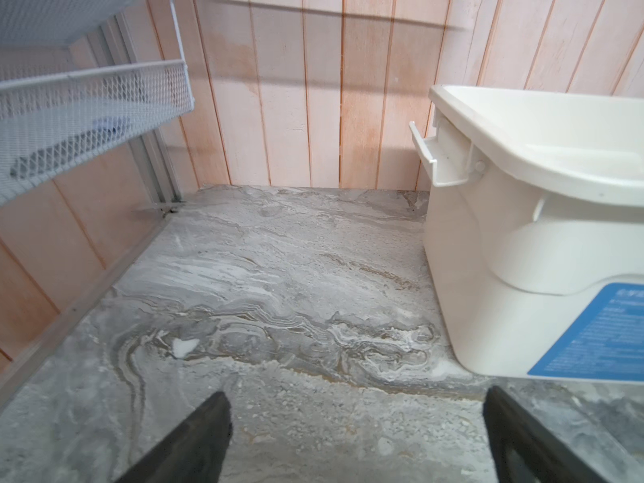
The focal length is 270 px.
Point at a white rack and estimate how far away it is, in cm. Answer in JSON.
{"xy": [75, 128], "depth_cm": 20.5}
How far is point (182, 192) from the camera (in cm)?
46.9
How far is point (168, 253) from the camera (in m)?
0.323
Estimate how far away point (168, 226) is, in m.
0.366
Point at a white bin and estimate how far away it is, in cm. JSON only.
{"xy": [587, 238], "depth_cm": 12.6}
